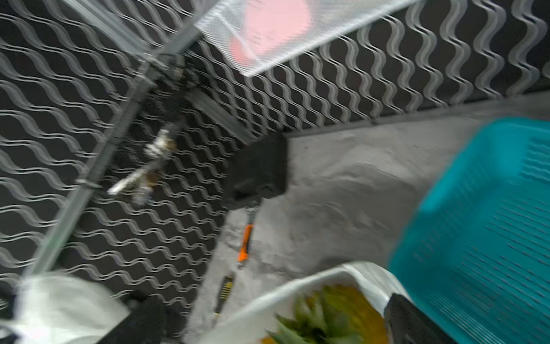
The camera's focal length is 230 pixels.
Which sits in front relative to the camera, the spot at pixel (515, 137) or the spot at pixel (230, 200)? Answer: The spot at pixel (515, 137).
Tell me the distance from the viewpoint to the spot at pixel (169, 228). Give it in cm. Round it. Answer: Approximately 70 centimeters.
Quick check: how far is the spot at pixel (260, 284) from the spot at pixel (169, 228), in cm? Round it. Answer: Approximately 33 centimeters.
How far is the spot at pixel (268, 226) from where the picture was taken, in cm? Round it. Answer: Approximately 64 centimeters.
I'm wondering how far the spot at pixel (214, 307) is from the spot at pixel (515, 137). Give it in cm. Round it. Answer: Approximately 71 centimeters.
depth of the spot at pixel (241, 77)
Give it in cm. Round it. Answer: Approximately 64 centimeters.
